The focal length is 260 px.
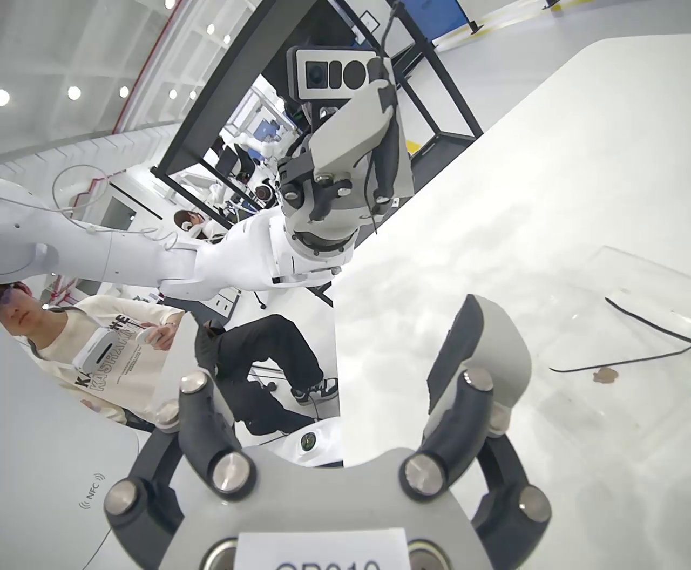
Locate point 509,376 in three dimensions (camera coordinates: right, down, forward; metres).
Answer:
(0.051, 0.028, 0.073)

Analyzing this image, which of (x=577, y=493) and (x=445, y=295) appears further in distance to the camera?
(x=445, y=295)

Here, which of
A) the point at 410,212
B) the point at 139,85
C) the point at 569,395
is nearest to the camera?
the point at 569,395

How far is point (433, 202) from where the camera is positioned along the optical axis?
1.393ft

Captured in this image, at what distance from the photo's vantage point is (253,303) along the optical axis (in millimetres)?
2647

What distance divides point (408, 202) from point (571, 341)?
36.1cm

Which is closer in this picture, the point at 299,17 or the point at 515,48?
the point at 299,17

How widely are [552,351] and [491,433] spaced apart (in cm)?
17.0

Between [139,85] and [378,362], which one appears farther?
[139,85]

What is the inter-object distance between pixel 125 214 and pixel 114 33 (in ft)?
6.807

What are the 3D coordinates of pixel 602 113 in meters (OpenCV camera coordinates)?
(0.315, -0.199, 0.266)

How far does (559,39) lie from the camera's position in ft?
4.668

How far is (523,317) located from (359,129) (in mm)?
214

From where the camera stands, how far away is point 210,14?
124.80 inches

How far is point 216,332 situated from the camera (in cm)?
103.6

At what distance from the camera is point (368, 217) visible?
0.195m

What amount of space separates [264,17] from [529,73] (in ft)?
5.837

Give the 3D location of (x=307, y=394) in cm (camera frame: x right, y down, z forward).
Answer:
(-10.7, 43.5, 99.4)

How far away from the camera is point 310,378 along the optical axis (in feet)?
3.199

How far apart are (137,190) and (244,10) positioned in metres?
2.914

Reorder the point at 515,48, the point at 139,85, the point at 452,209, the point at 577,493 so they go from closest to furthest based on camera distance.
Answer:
1. the point at 577,493
2. the point at 452,209
3. the point at 515,48
4. the point at 139,85

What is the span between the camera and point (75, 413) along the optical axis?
30.3 cm

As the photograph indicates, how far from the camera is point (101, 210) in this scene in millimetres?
3270
